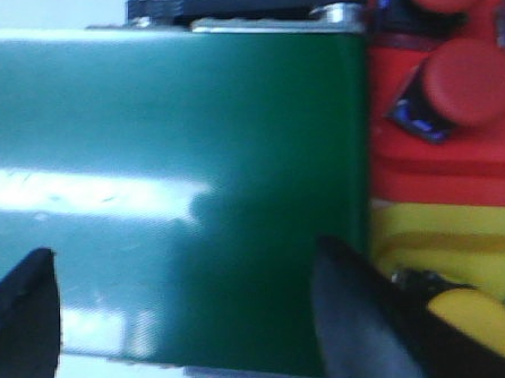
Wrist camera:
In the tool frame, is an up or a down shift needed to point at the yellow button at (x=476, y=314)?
down
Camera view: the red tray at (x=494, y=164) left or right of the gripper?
right
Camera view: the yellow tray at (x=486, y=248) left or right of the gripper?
right
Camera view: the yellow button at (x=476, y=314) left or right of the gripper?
right
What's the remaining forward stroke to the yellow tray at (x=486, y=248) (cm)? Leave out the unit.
15.5
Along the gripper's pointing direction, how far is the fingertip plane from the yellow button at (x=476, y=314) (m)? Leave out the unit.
0.085
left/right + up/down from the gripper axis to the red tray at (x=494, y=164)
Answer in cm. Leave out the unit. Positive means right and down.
(16.2, 4.8)
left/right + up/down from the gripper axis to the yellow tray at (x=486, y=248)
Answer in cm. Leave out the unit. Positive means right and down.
(15.4, 8.6)
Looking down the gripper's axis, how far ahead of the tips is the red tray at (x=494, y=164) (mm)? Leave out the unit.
176
